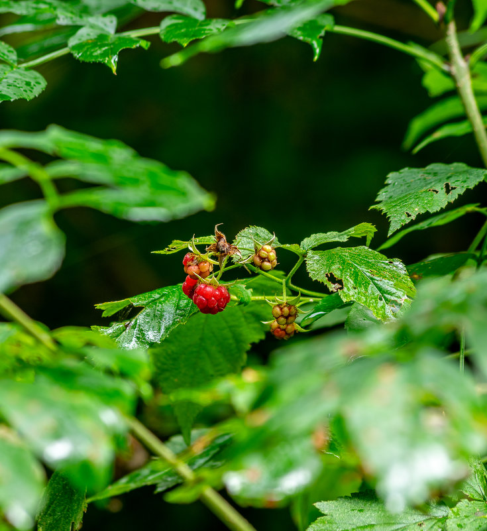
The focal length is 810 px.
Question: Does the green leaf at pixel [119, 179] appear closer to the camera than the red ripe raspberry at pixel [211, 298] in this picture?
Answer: Yep

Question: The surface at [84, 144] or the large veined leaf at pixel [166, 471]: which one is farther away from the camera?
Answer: large veined leaf at pixel [166, 471]

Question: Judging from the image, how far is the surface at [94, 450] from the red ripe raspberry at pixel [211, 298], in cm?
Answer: 13.6

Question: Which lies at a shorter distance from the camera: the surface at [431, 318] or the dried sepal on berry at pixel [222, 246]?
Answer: surface at [431, 318]

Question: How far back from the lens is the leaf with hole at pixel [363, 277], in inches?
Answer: 13.8

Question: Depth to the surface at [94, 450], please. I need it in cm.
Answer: 22.3

